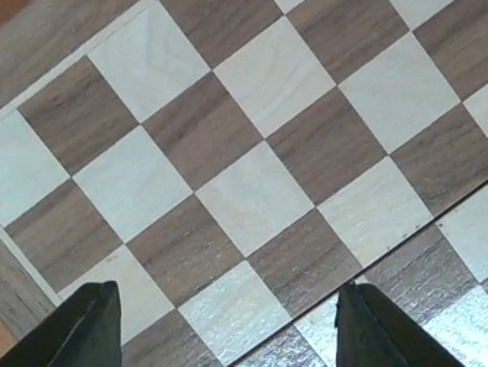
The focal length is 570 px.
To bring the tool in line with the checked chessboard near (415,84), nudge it right.
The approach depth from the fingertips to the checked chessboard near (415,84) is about 10.8 centimetres.
